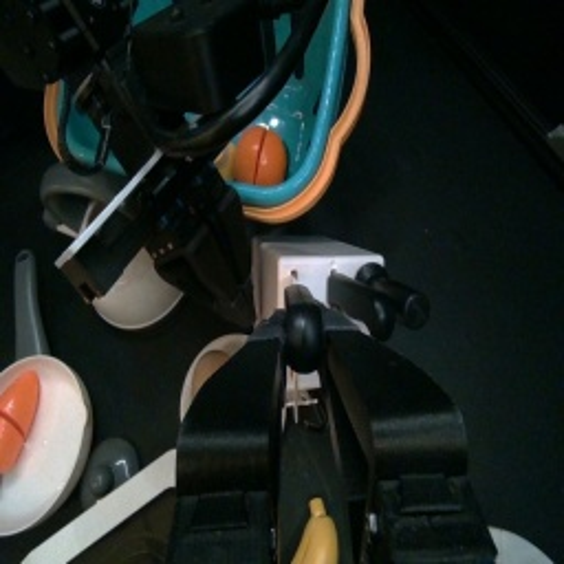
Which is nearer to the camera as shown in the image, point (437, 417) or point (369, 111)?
point (437, 417)

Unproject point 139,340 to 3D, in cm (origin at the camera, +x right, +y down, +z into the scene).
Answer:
(-14.9, 4.6, 35.8)

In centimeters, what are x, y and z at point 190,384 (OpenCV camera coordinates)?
(-8.1, 6.8, 30.1)

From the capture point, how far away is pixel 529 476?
0.292m

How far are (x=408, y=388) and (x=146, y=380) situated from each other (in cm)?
31.6

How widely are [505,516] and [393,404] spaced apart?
0.290m

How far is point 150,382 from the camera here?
1.127 ft

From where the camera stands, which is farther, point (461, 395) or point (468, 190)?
point (468, 190)

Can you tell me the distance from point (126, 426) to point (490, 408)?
1.116 feet

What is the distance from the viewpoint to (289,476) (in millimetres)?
306

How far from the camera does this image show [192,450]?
7.2 cm

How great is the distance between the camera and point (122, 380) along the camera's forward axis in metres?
0.346

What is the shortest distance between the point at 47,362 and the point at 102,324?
0.055m

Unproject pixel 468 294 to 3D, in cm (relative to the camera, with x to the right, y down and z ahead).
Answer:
(18.4, 1.0, 34.4)

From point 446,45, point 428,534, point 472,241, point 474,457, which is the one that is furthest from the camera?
point 446,45

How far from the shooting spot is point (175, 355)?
34.9cm

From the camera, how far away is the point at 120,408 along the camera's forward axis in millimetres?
338

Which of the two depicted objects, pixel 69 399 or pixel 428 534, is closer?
pixel 428 534

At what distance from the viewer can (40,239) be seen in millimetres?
405

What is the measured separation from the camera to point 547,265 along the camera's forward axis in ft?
1.137

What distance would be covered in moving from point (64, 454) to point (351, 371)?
1.122 ft

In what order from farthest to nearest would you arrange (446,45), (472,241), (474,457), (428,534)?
(446,45) → (472,241) → (474,457) → (428,534)

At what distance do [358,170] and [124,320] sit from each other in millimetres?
281
